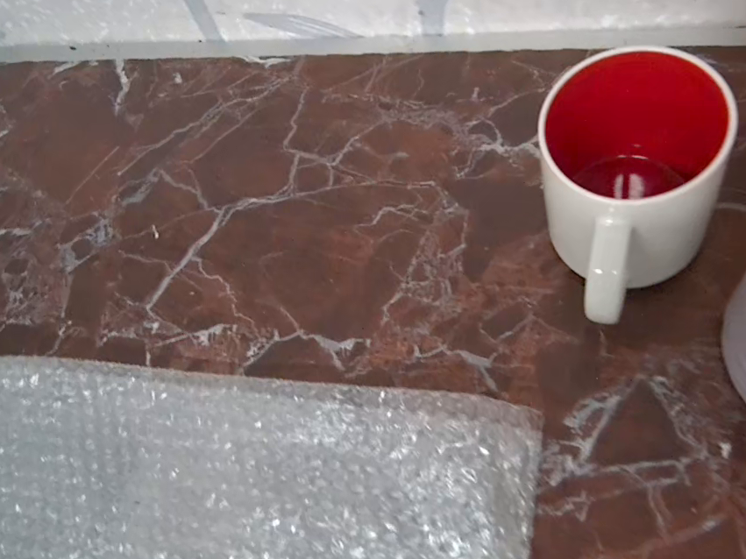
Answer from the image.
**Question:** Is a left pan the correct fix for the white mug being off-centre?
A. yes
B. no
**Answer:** B

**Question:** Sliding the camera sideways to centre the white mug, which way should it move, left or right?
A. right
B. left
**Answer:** A

